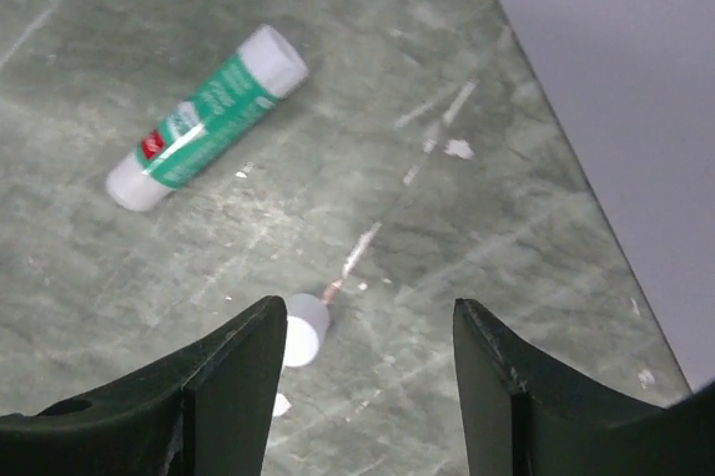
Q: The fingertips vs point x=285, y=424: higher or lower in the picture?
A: higher
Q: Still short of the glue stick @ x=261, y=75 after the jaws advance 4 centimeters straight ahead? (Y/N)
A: Y
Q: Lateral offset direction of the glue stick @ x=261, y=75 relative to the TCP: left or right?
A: left
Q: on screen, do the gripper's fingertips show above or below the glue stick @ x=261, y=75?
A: below
